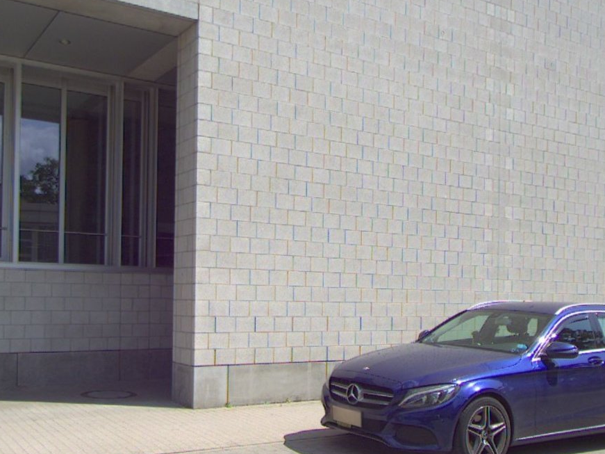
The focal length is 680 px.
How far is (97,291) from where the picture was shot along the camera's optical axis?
10407 mm

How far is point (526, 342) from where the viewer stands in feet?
21.9

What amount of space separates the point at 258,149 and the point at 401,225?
2.71m

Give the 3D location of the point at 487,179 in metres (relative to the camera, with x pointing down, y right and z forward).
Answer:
(-0.73, 3.04, 11.88)

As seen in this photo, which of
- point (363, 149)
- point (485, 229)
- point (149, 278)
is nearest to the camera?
point (363, 149)

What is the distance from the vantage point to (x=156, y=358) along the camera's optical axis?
1093cm

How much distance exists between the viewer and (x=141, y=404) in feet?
26.3

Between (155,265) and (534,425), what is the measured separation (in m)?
6.48

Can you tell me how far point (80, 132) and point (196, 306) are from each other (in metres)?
6.39

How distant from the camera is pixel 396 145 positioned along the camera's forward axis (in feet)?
34.9

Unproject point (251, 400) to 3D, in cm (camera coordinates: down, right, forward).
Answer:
(217, -68, 879)

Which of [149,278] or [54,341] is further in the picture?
[149,278]

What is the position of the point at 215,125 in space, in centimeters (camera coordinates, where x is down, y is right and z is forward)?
(-125, -113, 884)

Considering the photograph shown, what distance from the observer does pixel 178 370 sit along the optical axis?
859 centimetres

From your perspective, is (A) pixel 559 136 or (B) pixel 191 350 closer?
(B) pixel 191 350

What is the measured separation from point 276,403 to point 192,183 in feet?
9.64

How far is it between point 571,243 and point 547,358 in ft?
23.0

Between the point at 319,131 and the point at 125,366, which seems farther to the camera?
the point at 125,366

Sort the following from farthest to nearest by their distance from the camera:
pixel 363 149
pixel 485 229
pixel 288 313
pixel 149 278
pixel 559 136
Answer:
pixel 559 136 → pixel 485 229 → pixel 149 278 → pixel 363 149 → pixel 288 313

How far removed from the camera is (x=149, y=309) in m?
10.9

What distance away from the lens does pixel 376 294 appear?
1031 cm

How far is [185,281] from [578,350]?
450 cm

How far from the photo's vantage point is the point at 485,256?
11.7m
